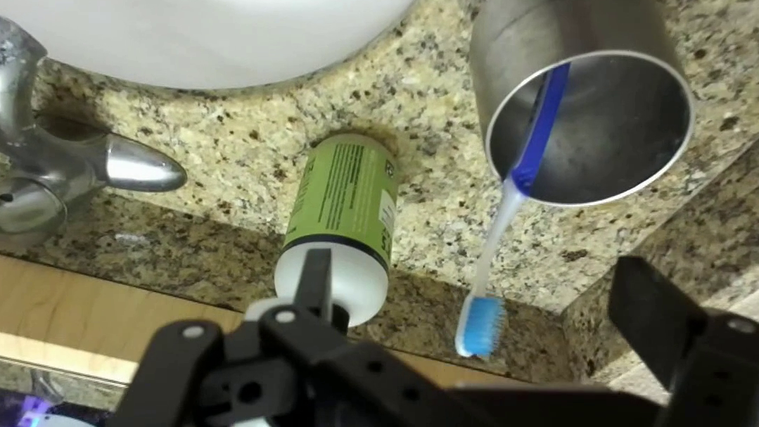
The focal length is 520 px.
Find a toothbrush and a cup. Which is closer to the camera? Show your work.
Toothbrush: pixel (510, 198), depth: about 22.1 cm
Cup: pixel (560, 22), depth: about 19.9 cm
Comparison: 19.9 < 22.1
Closer: cup
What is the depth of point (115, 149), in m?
0.38
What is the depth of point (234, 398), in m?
0.11
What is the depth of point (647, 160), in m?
0.22
